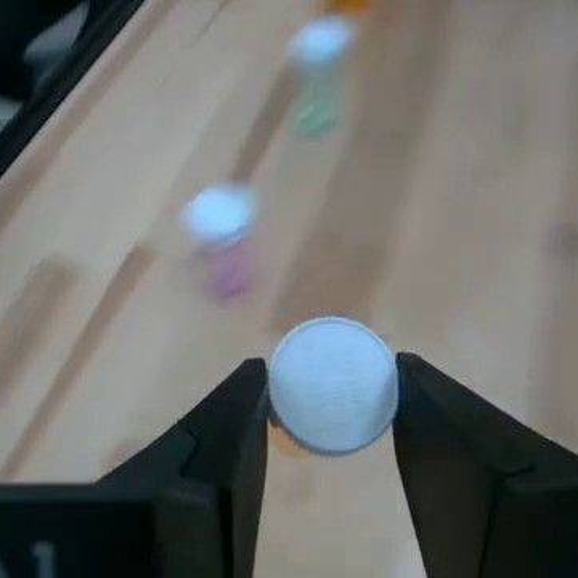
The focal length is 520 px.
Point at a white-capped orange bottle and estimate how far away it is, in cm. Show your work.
Position in the image: (331, 386)
Opposite edges: (332, 317), (332, 456)
Size in pixels = 456 - 317 = 139 px
Real size ≈ 2.7 cm
Depth = focal length · real size / size in pixels = 520 · 2.7 / 139 = 10.1 cm
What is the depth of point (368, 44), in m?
0.381
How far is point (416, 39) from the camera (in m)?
0.386
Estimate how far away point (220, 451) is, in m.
0.067
